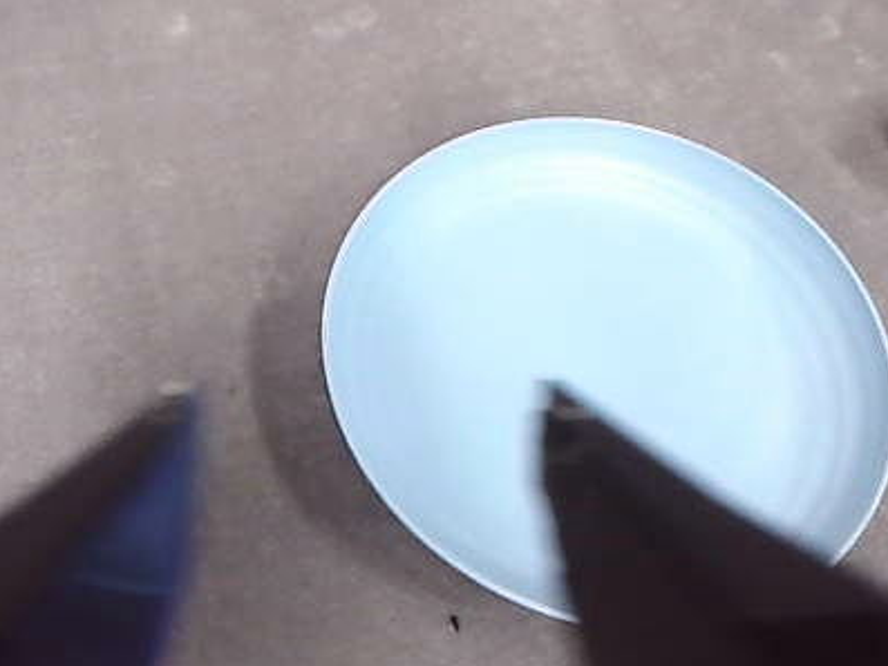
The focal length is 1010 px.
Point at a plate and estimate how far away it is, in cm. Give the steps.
Pixel: (611, 260)
Edges: (337, 415), (868, 297)
Span in the image = √((868 - 337)² + (415 - 297)²) = 544 px
Actual span ≈ 20.3 cm
Distance from the camera = focal length × actual span / span in the image = 1010 × 20.3 / 544 = 37.7 cm
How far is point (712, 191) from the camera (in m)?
0.414
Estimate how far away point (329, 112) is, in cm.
45.5
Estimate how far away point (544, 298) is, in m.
0.394
